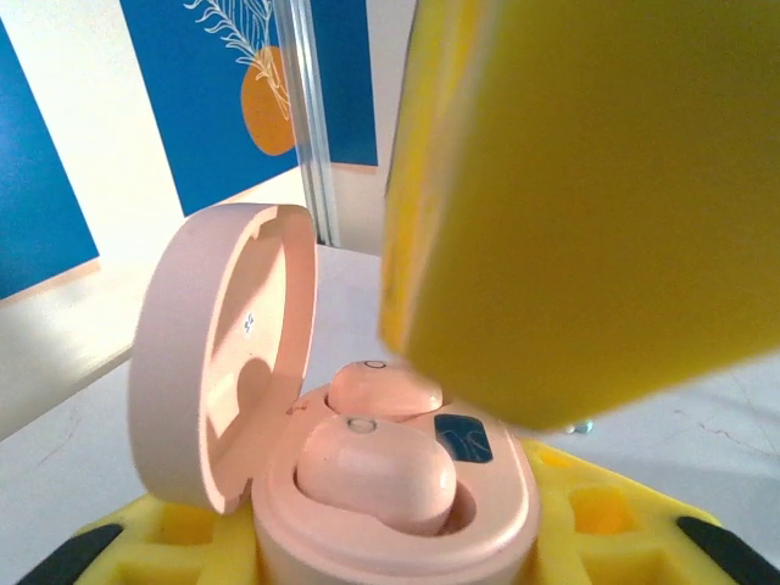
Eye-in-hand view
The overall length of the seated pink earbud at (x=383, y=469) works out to 2.0 cm.
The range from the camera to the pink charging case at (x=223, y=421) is 7.2 cm.
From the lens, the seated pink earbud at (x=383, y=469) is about 5.8 cm away.
